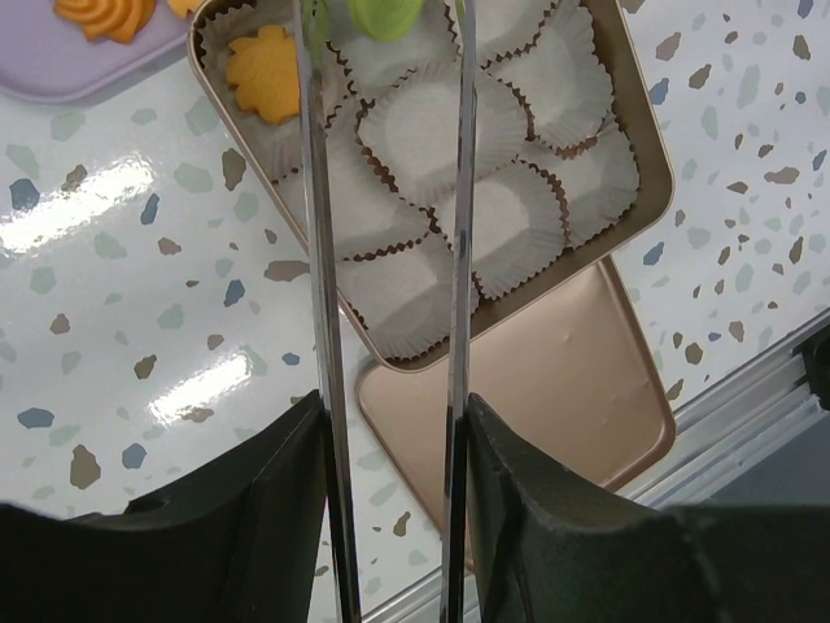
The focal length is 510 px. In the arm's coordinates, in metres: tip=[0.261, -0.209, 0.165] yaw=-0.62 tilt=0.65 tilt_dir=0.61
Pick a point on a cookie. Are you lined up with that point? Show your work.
Cookie: at (261, 70)
Going straight down, the gripper lands at: (346, 310)
Offset right in the picture ≈ -0.035 m
Offset up in the picture ≈ 0.115 m
Picture right, in the arm's axes = (cos(yaw), sin(yaw)) = (cos(-0.62), sin(-0.62)) = (0.814, -0.581)
Picture up, in the arm's axes = (-sin(yaw), cos(yaw)) = (0.581, 0.814)
Move = offset right × picture right + offset up × picture up = -0.035 × (0.814, -0.581) + 0.115 × (0.581, 0.814) = (0.038, 0.114) m
Goal = tip + move = (0.261, -0.209) + (0.038, 0.114) = (0.299, -0.095) m
Distance to move = √(0.038² + 0.114²) = 0.120 m
Lined up (within 0.02 m)? 0.120 ≥ 0.02, so no
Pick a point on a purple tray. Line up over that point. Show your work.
Purple tray: at (49, 65)
Going straight down, the gripper lands at: (346, 310)
Offset right in the picture ≈ -0.126 m
Offset up in the picture ≈ 0.115 m
Picture right, in the arm's axes = (cos(yaw), sin(yaw)) = (cos(-0.62), sin(-0.62)) = (0.814, -0.581)
Picture up, in the arm's axes = (-sin(yaw), cos(yaw)) = (0.581, 0.814)
Move = offset right × picture right + offset up × picture up = -0.126 × (0.814, -0.581) + 0.115 × (0.581, 0.814) = (-0.036, 0.167) m
Goal = tip + move = (0.261, -0.209) + (-0.036, 0.167) = (0.225, -0.042) m
Distance to move = √((-0.036)² + 0.167²) = 0.171 m
Lined up already (within 0.02 m)? 0.171 ≥ 0.02, so no
